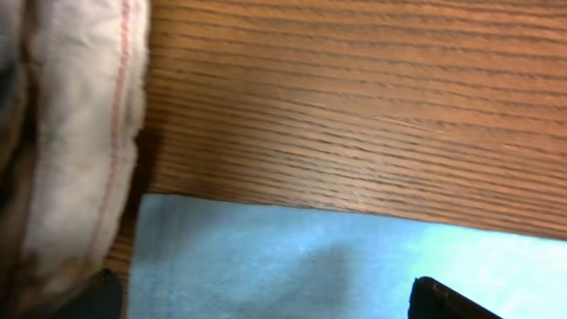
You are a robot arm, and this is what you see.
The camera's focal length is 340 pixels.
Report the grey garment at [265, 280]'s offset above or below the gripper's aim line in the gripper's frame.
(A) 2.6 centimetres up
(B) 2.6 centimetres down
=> B
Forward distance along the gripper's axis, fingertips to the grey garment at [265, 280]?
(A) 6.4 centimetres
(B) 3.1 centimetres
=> B
